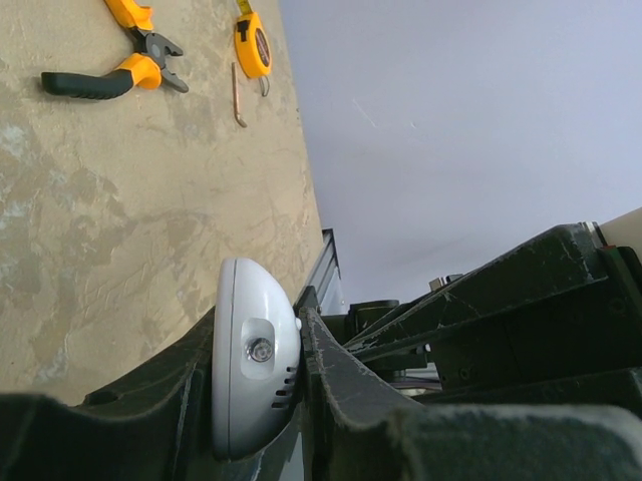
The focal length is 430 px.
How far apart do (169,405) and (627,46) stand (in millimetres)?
765

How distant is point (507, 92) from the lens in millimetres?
661

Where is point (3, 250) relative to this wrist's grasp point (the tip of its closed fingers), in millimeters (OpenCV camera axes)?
(-110, -22, 17)

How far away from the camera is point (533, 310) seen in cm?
16.0

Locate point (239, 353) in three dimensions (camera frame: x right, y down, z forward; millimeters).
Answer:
(-17, 24, 89)

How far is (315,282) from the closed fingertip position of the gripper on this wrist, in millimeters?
496

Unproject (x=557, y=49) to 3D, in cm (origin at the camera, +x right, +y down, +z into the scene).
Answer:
(33.3, -27.0, 63.2)

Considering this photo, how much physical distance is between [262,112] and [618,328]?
1.407 ft

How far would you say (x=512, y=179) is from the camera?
703mm

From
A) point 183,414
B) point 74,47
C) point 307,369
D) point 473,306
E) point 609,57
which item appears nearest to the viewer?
point 183,414

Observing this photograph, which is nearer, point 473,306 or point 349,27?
point 473,306

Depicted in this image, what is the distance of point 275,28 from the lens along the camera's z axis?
0.591 meters

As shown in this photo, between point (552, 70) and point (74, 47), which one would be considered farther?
point (552, 70)

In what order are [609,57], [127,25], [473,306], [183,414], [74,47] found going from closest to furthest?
[183,414] → [473,306] → [74,47] → [127,25] → [609,57]

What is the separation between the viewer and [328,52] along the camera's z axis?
2.245 feet

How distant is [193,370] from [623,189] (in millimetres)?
774

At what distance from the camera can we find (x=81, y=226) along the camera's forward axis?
0.207 metres

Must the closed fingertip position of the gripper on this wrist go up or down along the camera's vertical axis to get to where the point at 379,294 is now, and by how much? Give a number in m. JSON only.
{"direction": "down", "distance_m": 0.075}

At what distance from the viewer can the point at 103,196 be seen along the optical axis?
0.225 metres

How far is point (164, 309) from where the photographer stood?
0.879ft

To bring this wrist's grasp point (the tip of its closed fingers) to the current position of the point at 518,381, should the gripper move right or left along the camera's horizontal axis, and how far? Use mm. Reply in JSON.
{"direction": "right", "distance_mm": 89}

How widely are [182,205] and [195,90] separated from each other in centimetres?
10.5

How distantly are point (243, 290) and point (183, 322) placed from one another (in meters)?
0.212

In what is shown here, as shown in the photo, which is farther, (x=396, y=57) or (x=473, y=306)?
(x=396, y=57)

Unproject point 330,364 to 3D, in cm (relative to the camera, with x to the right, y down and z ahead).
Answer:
(0.2, 2.7, 9.3)

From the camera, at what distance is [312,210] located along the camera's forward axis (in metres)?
0.682

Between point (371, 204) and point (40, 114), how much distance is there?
0.607m
